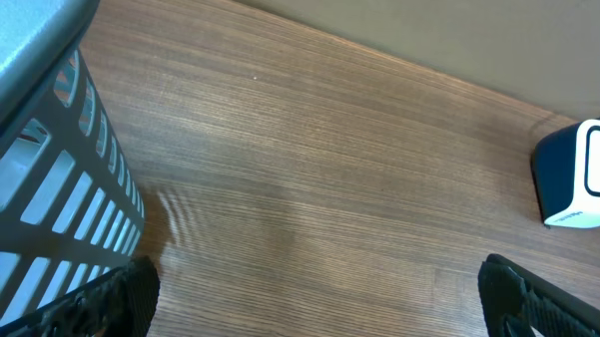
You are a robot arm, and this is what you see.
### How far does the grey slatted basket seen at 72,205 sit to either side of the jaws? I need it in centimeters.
Left by 10.9 cm.

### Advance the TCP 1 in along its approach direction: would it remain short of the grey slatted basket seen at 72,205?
Yes.

